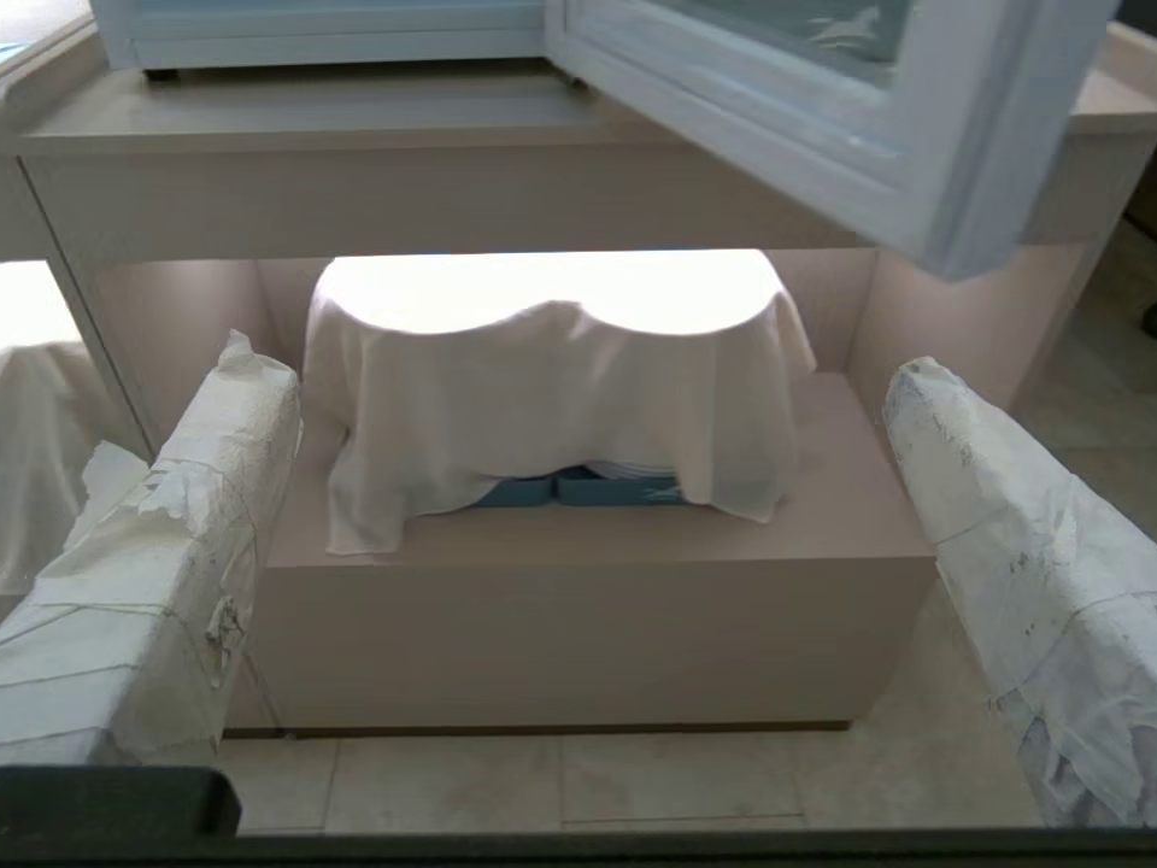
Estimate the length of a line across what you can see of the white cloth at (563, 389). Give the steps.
Real span: about 59.2 cm
Edge pixels: (318, 408), (808, 372)
Span in pixels = sqrt((808 - 318)^2 + (408 - 372)^2) = 491 px
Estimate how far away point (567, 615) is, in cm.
97.3
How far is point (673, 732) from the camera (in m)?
1.174
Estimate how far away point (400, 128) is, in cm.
56.5
